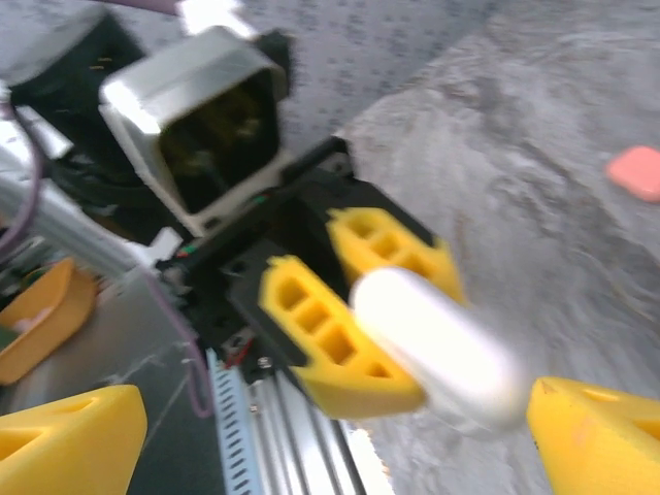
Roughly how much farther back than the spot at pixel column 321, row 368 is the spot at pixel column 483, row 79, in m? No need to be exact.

Approximately 0.46m

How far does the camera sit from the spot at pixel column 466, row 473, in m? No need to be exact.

Approximately 0.31m

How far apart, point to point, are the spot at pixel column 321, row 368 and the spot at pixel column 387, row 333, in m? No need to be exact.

Approximately 0.02m

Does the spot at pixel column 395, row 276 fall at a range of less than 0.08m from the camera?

No

